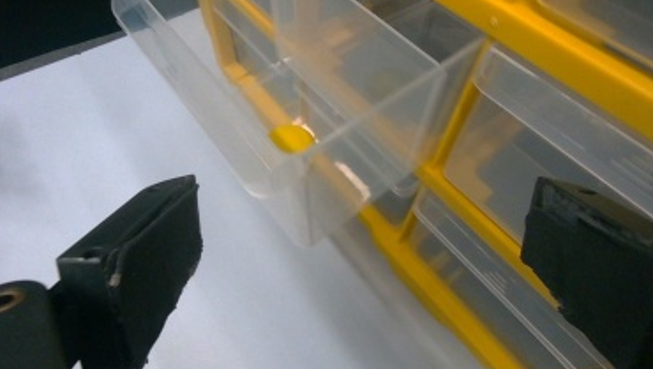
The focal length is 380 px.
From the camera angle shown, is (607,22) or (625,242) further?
(607,22)

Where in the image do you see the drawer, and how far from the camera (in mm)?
(240, 122), 115 mm

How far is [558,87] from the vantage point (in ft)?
0.401

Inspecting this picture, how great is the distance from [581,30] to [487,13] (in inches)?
1.13

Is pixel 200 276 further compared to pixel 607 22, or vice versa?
pixel 200 276

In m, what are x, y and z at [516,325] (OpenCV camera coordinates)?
(0.104, 0.078, 0.213)

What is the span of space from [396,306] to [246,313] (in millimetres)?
109

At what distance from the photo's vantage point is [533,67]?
4.99 inches

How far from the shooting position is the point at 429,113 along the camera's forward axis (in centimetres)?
15.2

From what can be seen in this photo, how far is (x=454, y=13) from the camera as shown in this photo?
138mm

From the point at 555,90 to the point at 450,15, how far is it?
0.052 metres

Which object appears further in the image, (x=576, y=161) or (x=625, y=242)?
(x=576, y=161)

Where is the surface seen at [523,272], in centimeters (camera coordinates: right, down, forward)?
(9.2, 4.1, 18.1)

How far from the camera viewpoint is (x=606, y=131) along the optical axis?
0.115 metres

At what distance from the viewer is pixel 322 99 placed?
242 mm

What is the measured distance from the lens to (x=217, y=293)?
28.3 cm

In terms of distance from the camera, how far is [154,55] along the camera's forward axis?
142 mm
